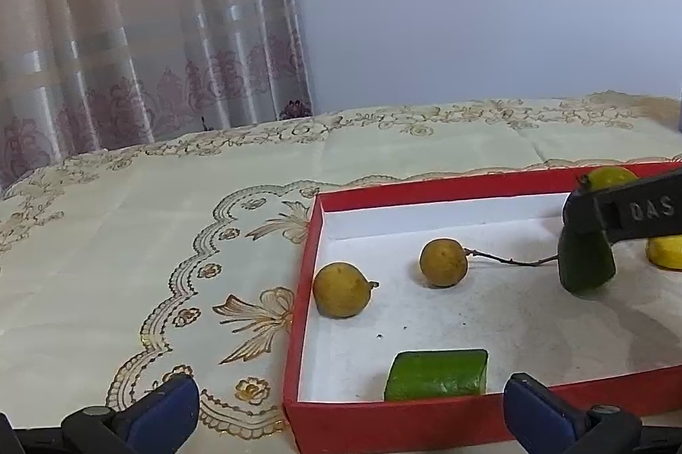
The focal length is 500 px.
The span of the small round fruit at (339, 287) from edge to edge is 30 mm.
The estimated depth of the small round fruit at (339, 287) from the camera is 258 mm.
